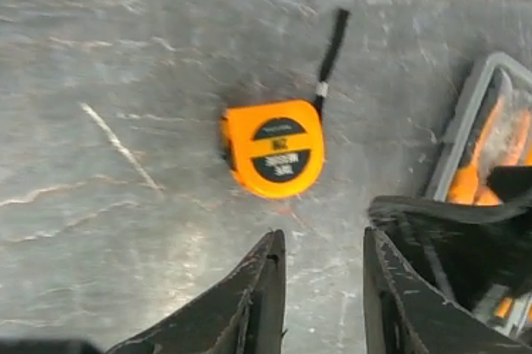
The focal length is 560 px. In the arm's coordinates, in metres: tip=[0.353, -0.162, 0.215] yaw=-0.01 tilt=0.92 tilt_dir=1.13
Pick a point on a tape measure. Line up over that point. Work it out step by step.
Tape measure: pixel (273, 142)
Going straight down, the gripper lands at: (162, 192)
Error right in the picture ≈ 0.061 m
Error up in the picture ≈ 0.030 m
Picture right, in the arm's axes = (cos(yaw), sin(yaw)) = (cos(-0.01), sin(-0.01)) = (1.000, -0.010)
Picture up, in the arm's axes = (-sin(yaw), cos(yaw)) = (0.010, 1.000)
Move = error right · picture right + error up · picture up = 0.061 · (1.000, -0.010) + 0.030 · (0.010, 1.000) = (0.061, 0.029) m
New position = tip + move = (0.353, -0.162) + (0.061, 0.029) = (0.414, -0.133) m
Length of the move = √(0.061² + 0.029²) = 0.068 m
Lined up before moving (within 0.02 m)? 0.068 ≥ 0.02, so no
